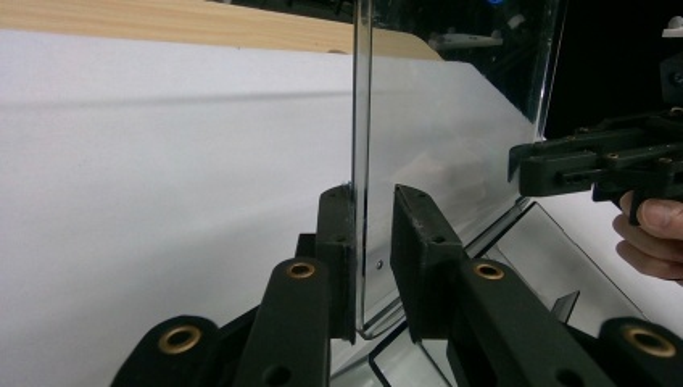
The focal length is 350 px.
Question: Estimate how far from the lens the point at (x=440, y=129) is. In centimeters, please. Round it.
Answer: Estimated at 15 cm.

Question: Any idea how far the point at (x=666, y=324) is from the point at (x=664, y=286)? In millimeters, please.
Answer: Somewhere around 73 mm.

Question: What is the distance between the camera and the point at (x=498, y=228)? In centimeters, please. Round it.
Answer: 19 cm.

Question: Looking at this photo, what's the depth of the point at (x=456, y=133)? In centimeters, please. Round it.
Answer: Its depth is about 16 cm.

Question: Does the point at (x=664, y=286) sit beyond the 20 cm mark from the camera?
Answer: Yes.

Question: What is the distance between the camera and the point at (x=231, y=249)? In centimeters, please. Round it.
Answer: The point at (x=231, y=249) sits about 15 cm away.

